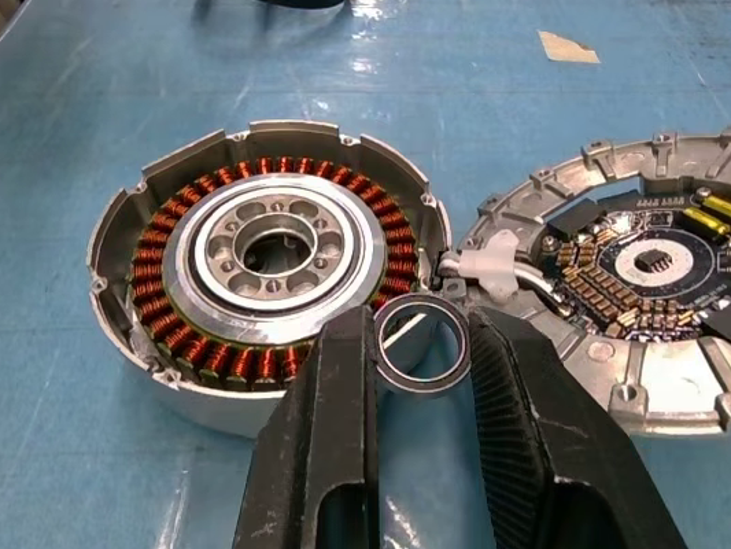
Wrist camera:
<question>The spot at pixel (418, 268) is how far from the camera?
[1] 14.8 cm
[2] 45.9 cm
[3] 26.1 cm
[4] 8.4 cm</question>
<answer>1</answer>
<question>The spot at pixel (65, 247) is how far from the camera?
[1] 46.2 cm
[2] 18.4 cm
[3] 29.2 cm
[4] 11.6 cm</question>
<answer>2</answer>
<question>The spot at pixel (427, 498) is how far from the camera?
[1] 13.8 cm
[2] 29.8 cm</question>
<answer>1</answer>
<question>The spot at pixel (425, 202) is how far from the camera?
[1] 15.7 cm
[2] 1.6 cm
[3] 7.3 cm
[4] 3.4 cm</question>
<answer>1</answer>
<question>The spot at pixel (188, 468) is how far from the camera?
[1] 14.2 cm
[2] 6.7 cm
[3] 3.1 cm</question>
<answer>1</answer>
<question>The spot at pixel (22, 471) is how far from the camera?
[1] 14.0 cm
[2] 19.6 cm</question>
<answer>1</answer>
